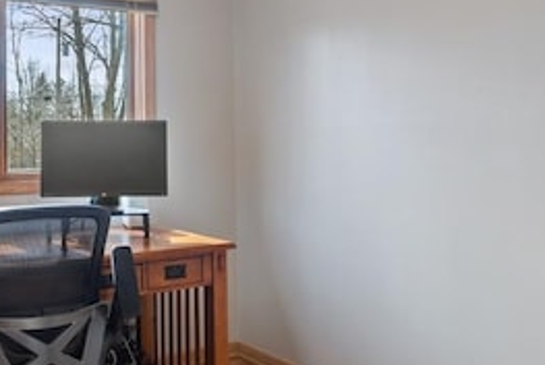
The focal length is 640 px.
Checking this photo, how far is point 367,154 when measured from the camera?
2859mm

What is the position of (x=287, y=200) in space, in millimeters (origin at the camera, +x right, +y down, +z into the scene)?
(50, 84, 3251)

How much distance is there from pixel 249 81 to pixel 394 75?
0.94m

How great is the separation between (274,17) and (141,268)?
1535 millimetres

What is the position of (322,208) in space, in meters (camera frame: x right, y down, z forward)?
(0.21, 0.12, 3.07)

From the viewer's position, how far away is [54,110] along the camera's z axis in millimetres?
2963

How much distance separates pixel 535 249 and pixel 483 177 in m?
0.29

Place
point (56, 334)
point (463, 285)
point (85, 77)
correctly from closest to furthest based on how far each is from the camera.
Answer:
point (56, 334) → point (463, 285) → point (85, 77)

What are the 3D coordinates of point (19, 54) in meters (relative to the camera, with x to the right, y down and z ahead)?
(-1.20, -0.60, 2.83)

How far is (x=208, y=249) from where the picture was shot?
2578 mm

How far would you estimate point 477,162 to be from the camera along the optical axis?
247 centimetres

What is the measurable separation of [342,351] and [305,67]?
1318 mm

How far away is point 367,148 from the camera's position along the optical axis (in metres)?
2.86

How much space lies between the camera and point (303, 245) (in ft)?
10.4

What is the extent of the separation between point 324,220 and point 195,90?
98 cm

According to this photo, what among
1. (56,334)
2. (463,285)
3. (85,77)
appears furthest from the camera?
(85,77)

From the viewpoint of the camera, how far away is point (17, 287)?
6.57ft

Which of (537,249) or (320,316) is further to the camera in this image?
(320,316)

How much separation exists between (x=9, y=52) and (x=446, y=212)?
2.00 metres

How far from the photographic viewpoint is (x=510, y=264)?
2396 mm

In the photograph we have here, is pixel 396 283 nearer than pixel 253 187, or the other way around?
pixel 396 283

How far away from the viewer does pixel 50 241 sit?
2012mm

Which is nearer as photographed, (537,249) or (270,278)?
(537,249)
